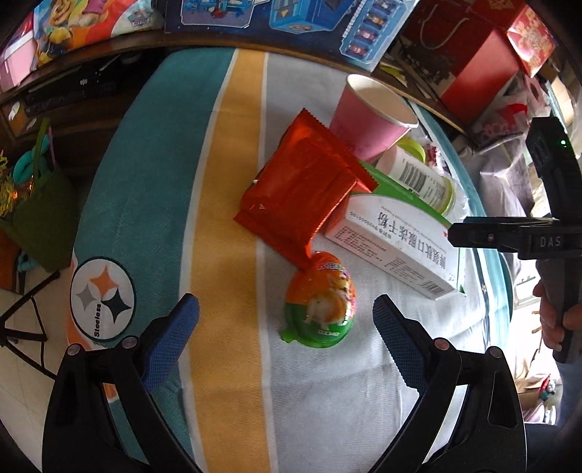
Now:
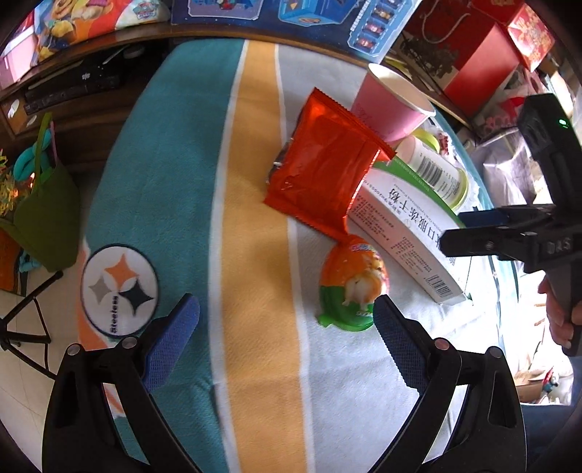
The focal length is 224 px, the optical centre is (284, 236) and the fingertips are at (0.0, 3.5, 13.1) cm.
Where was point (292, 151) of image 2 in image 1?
[268, 172]
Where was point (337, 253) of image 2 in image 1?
[303, 272]
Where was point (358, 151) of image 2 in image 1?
[331, 181]
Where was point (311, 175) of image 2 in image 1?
[282, 199]
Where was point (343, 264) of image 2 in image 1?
[308, 283]
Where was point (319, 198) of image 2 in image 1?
[287, 222]
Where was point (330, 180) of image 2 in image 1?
[298, 208]
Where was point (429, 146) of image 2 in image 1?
[415, 155]
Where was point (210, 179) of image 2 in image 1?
[186, 197]
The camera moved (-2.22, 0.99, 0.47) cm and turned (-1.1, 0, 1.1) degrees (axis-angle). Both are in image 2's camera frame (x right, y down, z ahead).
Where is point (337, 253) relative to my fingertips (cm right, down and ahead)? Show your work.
Same point in image 1: (303, 272)
Lens distortion: small
With the camera's turn undone = (303, 272) rotated by (1.1, 0, -1.1) degrees = (304, 267)
Shift in x = 304 - 337 = -33 px
Pixels from centre = 304 - 284 = 20 px
Depth = (focal length * move right - pixels from centre * move ahead) / shift = (224 * (-2.22) - 20 * 0.47) / (-33) = (-497.28 - 9.4) / (-33) = -506.68 / (-33) = 15.4 cm
Right of the camera = (x - centre x) * depth / focal length = (337 - 284) * 15.4 / 224 = 3.6 cm
Down from the camera = (y - centre y) * depth / focal length = (253 - 236) * 15.4 / 224 = 1.2 cm
Offset = (right, down, depth) - fingertips = (3.6, 1.2, 15.4) - (0.0, 3.5, 13.1) = (3.6, -2.3, 2.3) cm
If I closed now, would that point be between the fingertips? no
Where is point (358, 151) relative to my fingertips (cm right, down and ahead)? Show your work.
Same point in image 1: (331, 181)
Lens distortion: too large to triangulate
Estimated depth ~ 14.0 cm
Right of the camera ~ 5.1 cm
Down from the camera ~ -5.8 cm
Offset = (right, down, depth) - fingertips = (5.1, -5.8, 14.0) - (0.0, 3.5, 13.1) = (5.1, -9.3, 0.9) cm
If I closed now, would that point be between the fingertips? no
